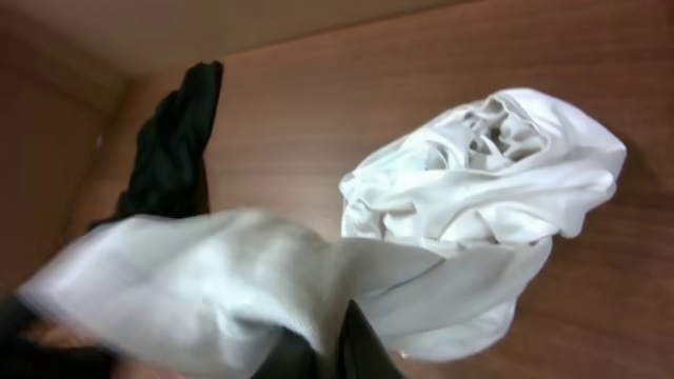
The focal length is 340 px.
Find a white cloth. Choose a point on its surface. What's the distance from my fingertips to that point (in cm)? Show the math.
Where the fingertips would meet: pixel (332, 314), depth: about 9.5 cm
White cloth: pixel (490, 182), depth: about 26.4 cm
Ahead = object depth - fingertip depth = 26.4 - 9.5 = 16.9 cm
Right of the fingertips: about 12.2 cm
Down from the fingertips: about -4.0 cm
Straight-line distance = sqrt(ahead^2 + right^2 + down^2) = sqrt(16.9^2 + 12.2^2 + (-4.0)^2) = 21.2 cm
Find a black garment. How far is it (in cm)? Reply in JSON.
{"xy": [166, 180], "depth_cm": 57.3}
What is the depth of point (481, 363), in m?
0.280
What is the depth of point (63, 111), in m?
0.779
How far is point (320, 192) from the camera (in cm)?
42.7
